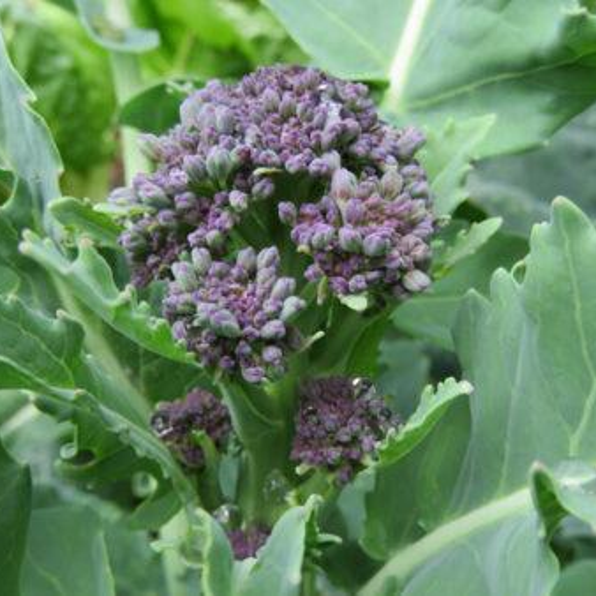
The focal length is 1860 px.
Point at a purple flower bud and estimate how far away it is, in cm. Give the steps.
Position in the image: (339, 425)
Opposite edges: (311, 466), (369, 383)
Size in the image = √((369 - 311)² + (466 - 383)²) = 101 px
Actual size ≈ 1.9 cm
Distance = focal length × actual size / size in the image = 1860 × 1.9 / 101 = 35.0 cm
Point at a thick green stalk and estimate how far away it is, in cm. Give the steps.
Position in the image: (261, 441)
Opposite edges: (261, 388), (261, 521)
Size in the image = 521 - 388 = 133 px
Actual size ≈ 2.6 cm
Distance = focal length × actual size / size in the image = 1860 × 2.6 / 133 = 36.4 cm
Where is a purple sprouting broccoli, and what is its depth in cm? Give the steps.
Position in the image: (283, 203)
Opposite edges: (134, 281), (420, 136)
Size in the image = √((420 - 134)² + (281 - 136)²) = 321 px
Actual size ≈ 6.0 cm
Distance = focal length × actual size / size in the image = 1860 × 6.0 / 321 = 34.8 cm
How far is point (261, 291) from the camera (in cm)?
33.5
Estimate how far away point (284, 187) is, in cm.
35.3
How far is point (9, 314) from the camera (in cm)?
34.8
